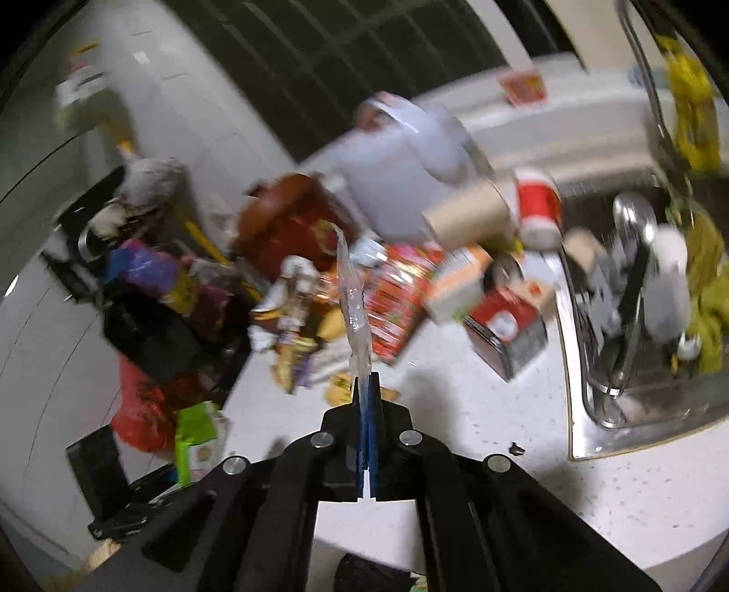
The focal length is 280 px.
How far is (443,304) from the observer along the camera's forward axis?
0.956ft

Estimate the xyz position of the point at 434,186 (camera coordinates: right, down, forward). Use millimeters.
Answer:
(83, -158, 310)

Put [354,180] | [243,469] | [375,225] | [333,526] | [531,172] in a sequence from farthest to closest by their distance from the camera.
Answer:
[375,225]
[354,180]
[531,172]
[333,526]
[243,469]

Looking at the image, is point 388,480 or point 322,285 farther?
point 322,285

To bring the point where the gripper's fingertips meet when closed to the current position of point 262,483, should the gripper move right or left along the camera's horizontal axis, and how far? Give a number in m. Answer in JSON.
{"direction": "left", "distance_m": 0.031}

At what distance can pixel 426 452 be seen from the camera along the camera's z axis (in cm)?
7.3

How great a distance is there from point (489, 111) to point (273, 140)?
1.769 feet

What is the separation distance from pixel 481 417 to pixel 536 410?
0.157 ft

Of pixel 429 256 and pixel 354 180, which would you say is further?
pixel 354 180

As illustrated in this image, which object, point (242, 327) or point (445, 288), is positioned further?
point (242, 327)

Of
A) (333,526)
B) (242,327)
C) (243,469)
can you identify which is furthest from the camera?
(242,327)

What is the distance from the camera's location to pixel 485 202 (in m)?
0.26

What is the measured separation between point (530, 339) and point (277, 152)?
741 mm

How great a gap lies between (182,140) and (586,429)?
3.146 ft

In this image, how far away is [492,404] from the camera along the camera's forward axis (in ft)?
0.70

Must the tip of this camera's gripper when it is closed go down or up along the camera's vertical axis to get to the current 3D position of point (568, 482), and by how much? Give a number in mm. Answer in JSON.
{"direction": "down", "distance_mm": 81}

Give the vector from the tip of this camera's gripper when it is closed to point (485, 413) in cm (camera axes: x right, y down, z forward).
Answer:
(9.9, 4.6, 8.3)

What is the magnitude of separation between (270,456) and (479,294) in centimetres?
31.8

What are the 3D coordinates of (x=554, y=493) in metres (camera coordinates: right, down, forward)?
(0.131, 0.124, 0.134)

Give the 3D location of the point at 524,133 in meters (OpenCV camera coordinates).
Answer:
(0.284, -0.331, 0.366)

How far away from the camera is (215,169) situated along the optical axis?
600 mm

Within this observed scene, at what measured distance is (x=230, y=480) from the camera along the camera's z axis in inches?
2.31

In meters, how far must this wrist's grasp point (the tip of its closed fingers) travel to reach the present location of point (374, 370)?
0.19

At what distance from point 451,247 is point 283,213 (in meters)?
0.28

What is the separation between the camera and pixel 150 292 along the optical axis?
1.714 ft

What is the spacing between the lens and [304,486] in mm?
58

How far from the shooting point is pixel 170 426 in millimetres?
894
